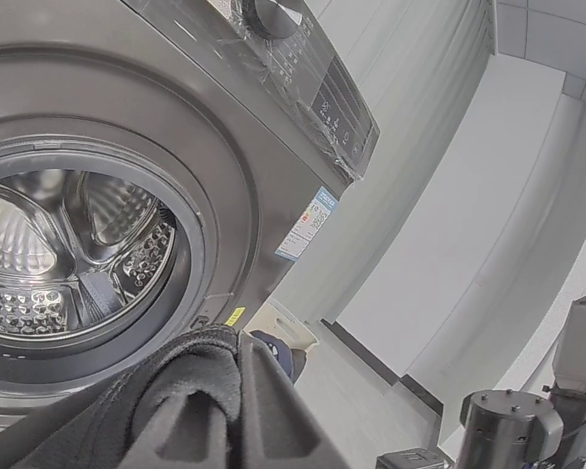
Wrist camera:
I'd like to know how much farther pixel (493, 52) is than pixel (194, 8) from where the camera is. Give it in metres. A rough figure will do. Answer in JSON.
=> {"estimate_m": 2.3}
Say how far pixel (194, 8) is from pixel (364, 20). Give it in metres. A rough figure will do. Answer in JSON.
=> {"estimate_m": 1.2}
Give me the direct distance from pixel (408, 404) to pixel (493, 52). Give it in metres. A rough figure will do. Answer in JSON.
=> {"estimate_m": 3.1}
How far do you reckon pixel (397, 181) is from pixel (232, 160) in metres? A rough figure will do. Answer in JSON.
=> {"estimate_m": 2.0}
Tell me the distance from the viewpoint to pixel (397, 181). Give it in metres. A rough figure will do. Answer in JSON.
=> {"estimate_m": 2.2}
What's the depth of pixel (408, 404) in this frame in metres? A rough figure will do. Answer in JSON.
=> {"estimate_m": 2.2}
